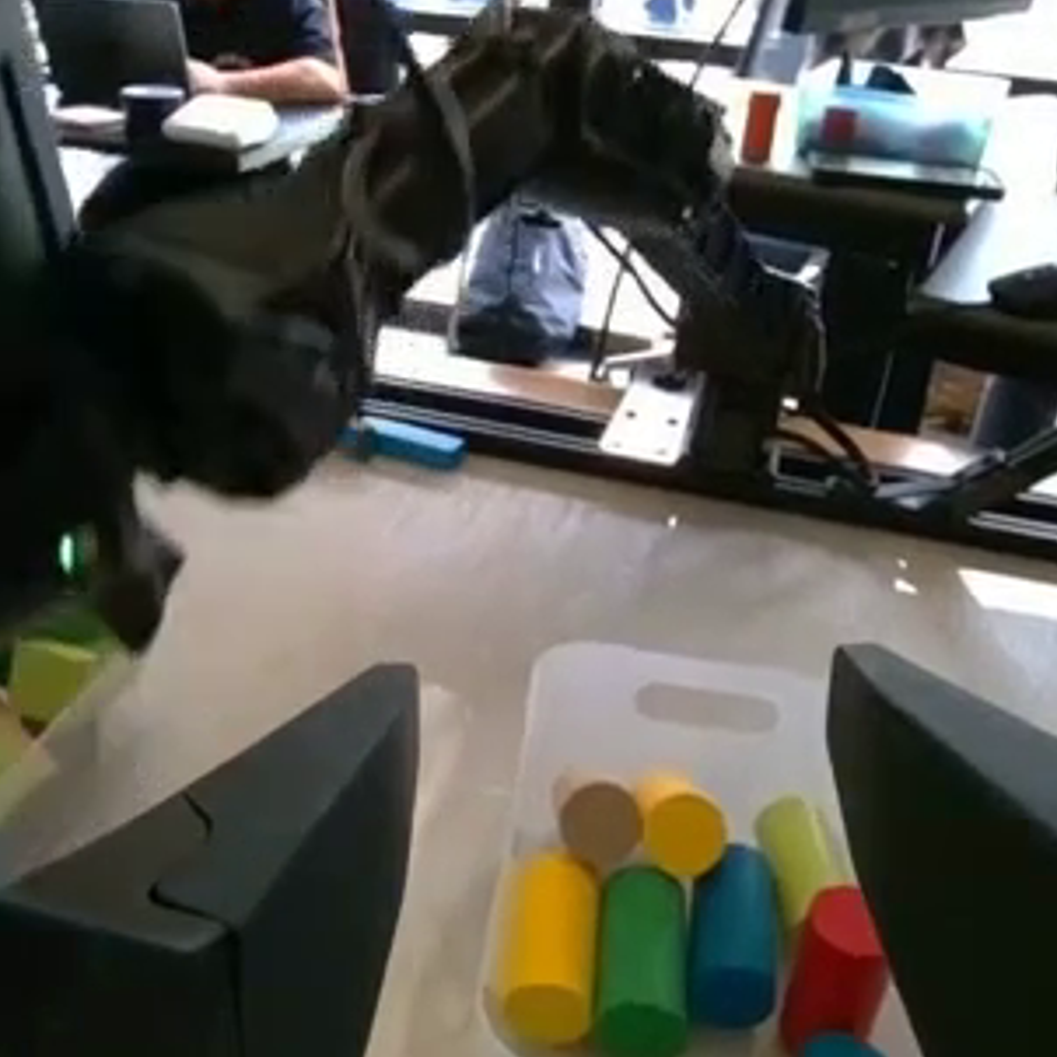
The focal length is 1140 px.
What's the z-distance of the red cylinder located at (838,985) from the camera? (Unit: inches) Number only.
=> 13.8
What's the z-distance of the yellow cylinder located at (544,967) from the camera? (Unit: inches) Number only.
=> 14.4
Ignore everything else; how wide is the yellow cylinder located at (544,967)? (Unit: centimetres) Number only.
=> 2.9
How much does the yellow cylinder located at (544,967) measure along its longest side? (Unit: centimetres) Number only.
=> 6.4
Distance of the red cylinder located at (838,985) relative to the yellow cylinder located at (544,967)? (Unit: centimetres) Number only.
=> 9.2
